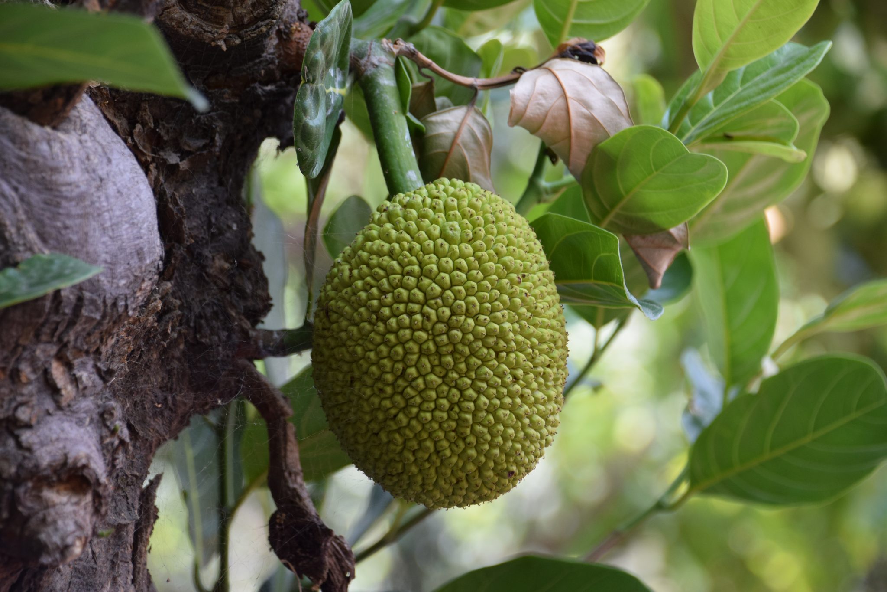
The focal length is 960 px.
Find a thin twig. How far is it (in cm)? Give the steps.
Pixel: (393, 535)
Edges: (354, 562), (432, 509)
Apparent size = sqrt((432 - 354)^2 + (562 - 509)^2) = 94 px
True size ≈ 7.9 cm
Distance = focal length * true size / apparent size = 960 * 7.9 / 94 = 80.7 cm
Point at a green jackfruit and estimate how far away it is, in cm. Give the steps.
Pixel: (441, 347)
Edges: (439, 179), (445, 507)
Apparent size = sqrt((445 - 439)^2 + (507 - 179)^2) = 328 px
True size ≈ 20.8 cm
Distance = focal length * true size / apparent size = 960 * 20.8 / 328 = 60.9 cm
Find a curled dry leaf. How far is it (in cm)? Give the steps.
Pixel: (569, 108)
Edges: (512, 89), (630, 125)
Apparent size = sqrt((630 - 512)^2 + (125 - 89)^2) = 123 px
True size ≈ 8.8 cm
Distance = focal length * true size / apparent size = 960 * 8.8 / 123 = 68.7 cm
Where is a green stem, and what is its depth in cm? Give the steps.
Pixel: (386, 116)
Edges: (364, 41), (407, 190)
Apparent size = sqrt((407 - 364)^2 + (190 - 41)^2) = 155 px
True size ≈ 10.9 cm
Distance = focal length * true size / apparent size = 960 * 10.9 / 155 = 67.5 cm
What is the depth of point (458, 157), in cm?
70.0
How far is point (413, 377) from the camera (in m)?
0.602
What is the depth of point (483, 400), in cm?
59.7
